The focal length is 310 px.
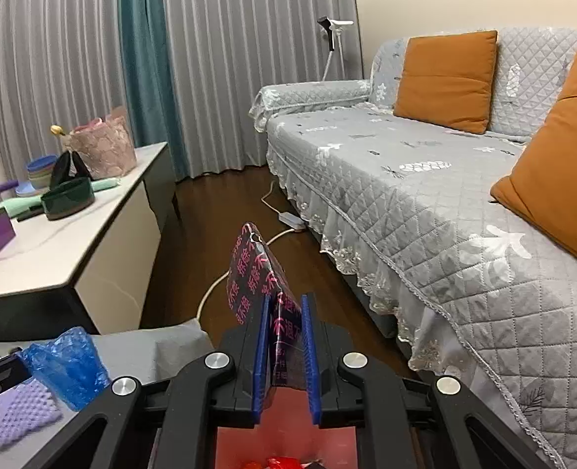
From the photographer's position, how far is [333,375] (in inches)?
2.98

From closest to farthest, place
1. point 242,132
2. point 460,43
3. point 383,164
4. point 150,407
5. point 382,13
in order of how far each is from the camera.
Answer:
point 150,407, point 383,164, point 460,43, point 382,13, point 242,132

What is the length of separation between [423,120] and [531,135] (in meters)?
0.47

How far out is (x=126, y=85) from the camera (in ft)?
5.59

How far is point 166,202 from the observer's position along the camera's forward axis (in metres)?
1.17

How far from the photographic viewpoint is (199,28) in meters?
1.71

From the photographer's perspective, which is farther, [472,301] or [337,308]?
[337,308]

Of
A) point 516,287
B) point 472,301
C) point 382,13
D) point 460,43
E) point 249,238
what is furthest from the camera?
point 382,13

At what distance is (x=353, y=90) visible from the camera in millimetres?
1648

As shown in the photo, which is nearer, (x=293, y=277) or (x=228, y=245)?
(x=293, y=277)

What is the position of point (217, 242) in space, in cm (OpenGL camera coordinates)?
(-30.1, -3.4, -127.4)

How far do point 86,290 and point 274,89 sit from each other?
4.914ft

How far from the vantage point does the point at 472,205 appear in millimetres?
398

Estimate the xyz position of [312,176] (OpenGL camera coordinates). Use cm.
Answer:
(7.5, 17.8, -92.4)

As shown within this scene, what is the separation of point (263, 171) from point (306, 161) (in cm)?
121.5

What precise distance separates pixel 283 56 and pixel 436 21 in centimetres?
116.4

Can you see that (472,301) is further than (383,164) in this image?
No

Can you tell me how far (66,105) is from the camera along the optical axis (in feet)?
5.38

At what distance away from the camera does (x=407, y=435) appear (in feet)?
0.17

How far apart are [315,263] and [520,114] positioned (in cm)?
90.2

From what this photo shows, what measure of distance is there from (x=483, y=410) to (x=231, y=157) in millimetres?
2275

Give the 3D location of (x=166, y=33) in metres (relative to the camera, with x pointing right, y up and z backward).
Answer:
(-0.841, 1.390, -1.646)

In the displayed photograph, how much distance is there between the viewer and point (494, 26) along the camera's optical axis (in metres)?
0.78
